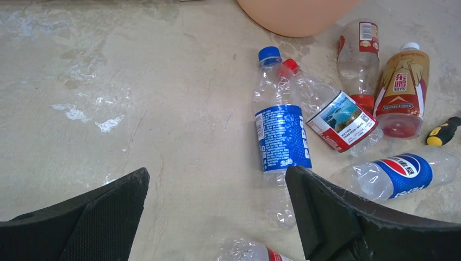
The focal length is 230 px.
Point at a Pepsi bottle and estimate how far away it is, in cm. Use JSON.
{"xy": [381, 179], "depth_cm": 30.2}
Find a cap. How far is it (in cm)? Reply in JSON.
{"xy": [269, 51], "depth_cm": 31.5}
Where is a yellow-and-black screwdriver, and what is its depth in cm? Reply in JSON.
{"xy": [441, 135], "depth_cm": 40.2}
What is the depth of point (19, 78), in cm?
24.8
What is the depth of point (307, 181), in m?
0.116
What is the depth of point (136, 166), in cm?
26.4
